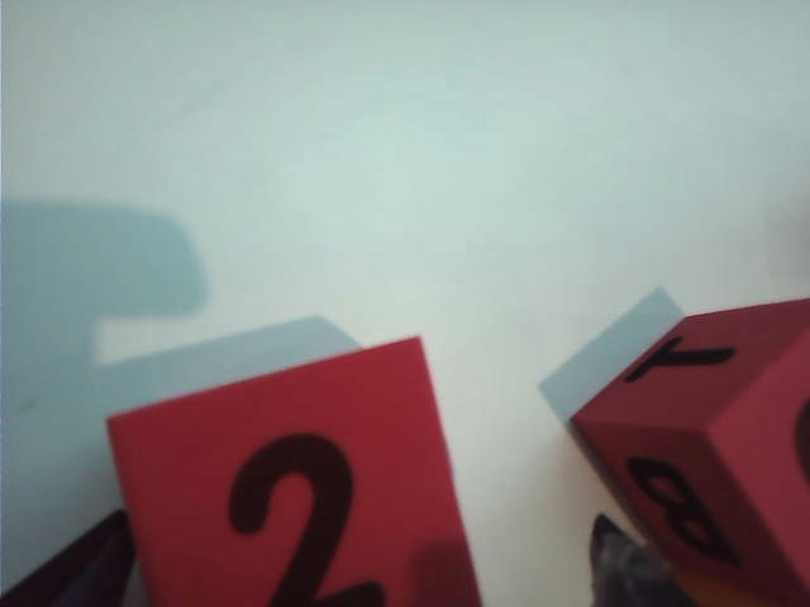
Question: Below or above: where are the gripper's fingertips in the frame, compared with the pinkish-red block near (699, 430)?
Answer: below

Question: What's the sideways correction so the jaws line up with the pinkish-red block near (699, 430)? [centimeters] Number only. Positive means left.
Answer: -6.6

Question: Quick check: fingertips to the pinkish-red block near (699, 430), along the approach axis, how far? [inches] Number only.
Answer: 1.0

